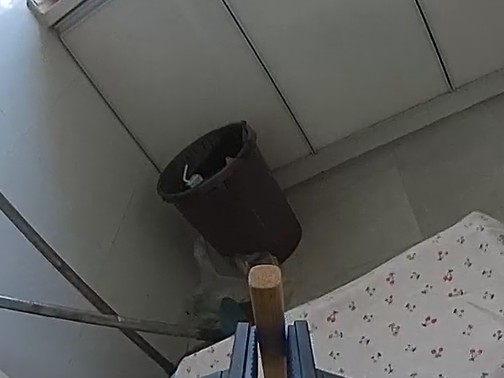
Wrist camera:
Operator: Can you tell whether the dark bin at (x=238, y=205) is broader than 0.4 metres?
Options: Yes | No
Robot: No
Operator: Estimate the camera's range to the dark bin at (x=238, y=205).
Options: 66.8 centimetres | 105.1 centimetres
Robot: 105.1 centimetres
